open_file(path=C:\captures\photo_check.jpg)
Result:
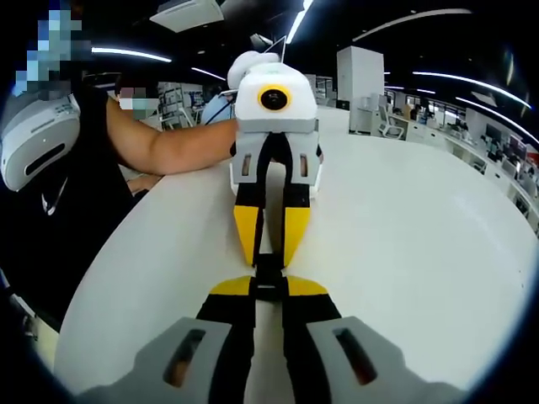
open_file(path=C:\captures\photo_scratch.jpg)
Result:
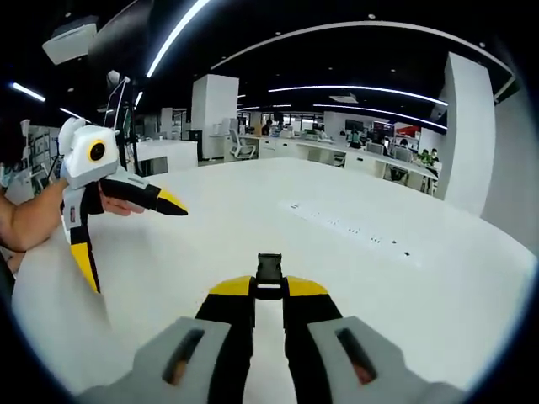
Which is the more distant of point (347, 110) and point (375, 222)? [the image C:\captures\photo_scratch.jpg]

Point (347, 110) is the farther one.

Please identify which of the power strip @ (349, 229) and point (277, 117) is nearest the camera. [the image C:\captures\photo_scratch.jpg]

The power strip @ (349, 229).

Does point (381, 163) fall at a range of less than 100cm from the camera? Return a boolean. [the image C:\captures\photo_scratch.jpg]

False

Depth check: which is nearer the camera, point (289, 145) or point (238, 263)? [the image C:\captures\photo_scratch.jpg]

That would be point (238, 263).

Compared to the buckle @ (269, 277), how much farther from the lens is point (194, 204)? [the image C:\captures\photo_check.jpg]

10.1cm.

